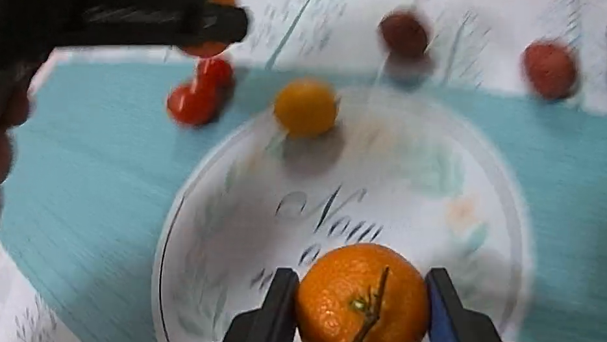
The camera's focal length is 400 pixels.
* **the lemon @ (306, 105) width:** 35 millimeters.
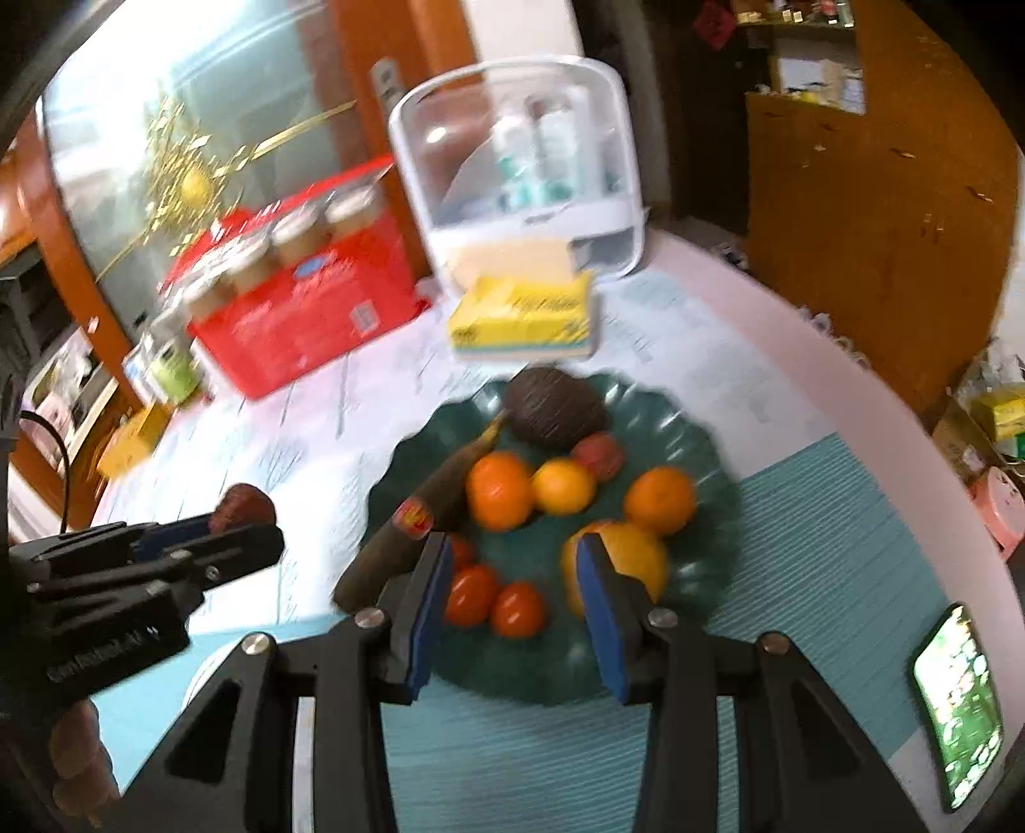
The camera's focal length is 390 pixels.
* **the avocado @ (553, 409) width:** 70 millimeters.
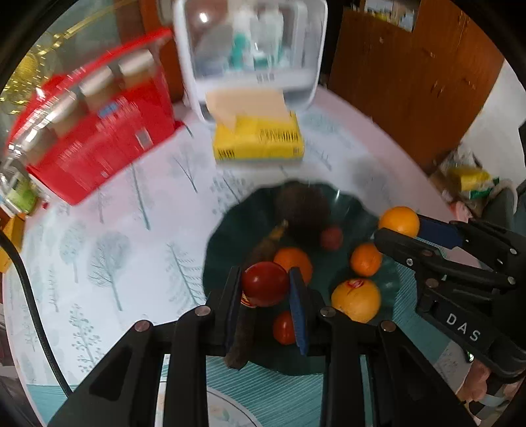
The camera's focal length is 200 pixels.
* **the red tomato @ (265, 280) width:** 26 millimeters.
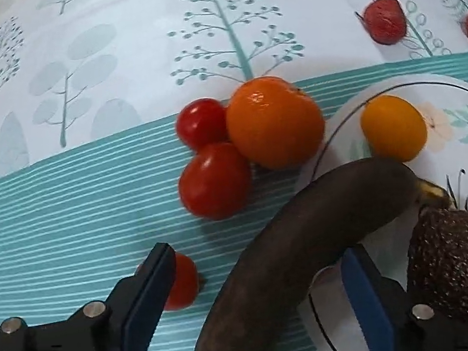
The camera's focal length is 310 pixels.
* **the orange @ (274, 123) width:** 44 millimeters.
